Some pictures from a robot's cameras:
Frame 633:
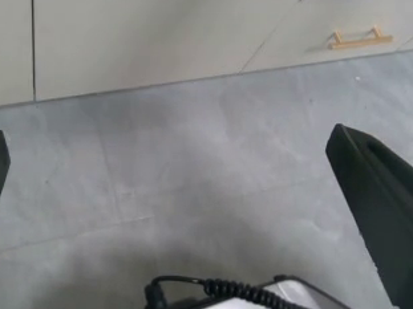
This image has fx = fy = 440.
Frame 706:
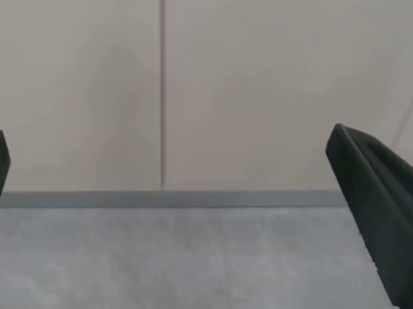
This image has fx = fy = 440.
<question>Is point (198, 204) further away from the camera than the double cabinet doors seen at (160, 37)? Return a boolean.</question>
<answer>true</answer>
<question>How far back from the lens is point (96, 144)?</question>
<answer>about 28.3 inches</answer>
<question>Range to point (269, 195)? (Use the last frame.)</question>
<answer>about 36.3 inches</answer>
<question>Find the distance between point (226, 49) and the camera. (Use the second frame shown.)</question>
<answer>about 24.6 inches</answer>
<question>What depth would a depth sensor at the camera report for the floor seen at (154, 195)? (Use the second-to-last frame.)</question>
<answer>about 32.0 inches</answer>
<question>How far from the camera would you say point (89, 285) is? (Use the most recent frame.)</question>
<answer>about 30.2 inches</answer>
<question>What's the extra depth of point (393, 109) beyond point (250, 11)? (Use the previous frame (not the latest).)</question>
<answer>about 17.6 inches</answer>
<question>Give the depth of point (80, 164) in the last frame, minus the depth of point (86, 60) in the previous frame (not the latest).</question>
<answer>4.9 inches</answer>
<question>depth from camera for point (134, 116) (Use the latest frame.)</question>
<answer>about 27.0 inches</answer>
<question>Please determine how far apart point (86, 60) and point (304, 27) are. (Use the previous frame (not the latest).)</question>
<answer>about 14.8 inches</answer>
